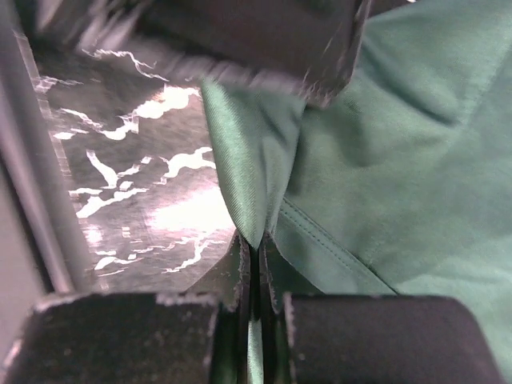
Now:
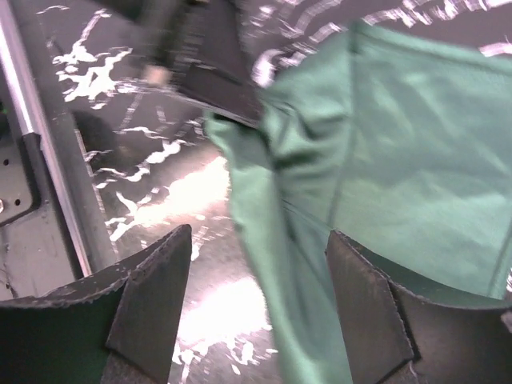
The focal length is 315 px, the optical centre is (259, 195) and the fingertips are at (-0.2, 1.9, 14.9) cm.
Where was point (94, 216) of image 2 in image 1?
[52, 170]
